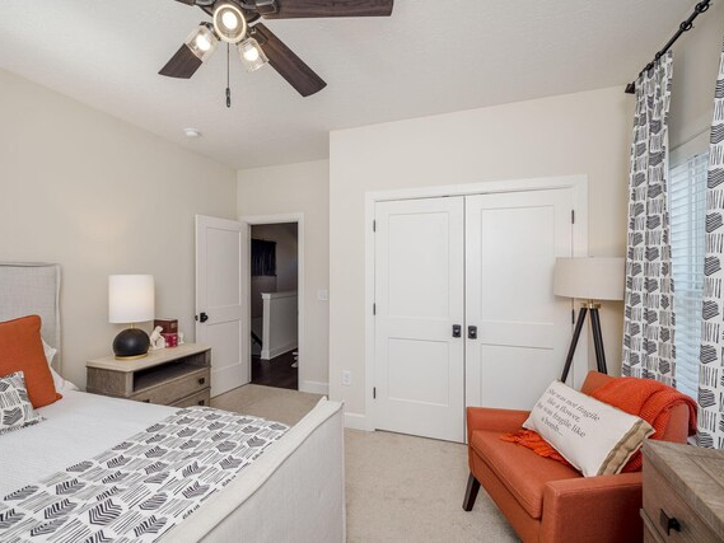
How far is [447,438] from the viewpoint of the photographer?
2.72 meters

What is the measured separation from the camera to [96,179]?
2517mm

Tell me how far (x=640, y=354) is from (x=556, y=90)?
6.02 feet

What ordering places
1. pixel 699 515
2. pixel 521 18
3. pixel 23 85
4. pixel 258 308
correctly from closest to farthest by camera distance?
pixel 699 515 → pixel 521 18 → pixel 23 85 → pixel 258 308

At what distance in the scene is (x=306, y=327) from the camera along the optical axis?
12.5 feet

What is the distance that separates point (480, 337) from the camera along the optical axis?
2.65 m

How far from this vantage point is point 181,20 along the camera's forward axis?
5.39 feet

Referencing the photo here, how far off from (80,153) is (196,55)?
1.79m

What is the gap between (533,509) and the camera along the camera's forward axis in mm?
1348

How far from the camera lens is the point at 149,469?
45.0 inches

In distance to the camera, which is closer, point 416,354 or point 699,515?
point 699,515

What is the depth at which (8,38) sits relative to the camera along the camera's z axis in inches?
68.0

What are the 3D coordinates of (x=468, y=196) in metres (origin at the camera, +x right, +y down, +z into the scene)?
(0.84, -0.60, 2.69)

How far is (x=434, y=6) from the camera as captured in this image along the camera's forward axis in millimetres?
1623

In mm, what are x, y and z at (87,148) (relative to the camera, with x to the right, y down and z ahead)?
(-2097, -938, 2454)

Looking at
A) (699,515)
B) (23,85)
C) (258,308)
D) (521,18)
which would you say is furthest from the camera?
(258,308)

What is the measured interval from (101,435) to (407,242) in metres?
2.29

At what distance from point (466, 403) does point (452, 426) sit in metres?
0.23

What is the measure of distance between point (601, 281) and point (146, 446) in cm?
249

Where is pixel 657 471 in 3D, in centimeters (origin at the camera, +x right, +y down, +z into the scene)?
(85, 58, 99)

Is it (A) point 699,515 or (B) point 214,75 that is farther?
(B) point 214,75

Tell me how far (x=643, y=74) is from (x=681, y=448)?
2.13 m

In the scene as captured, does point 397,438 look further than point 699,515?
Yes
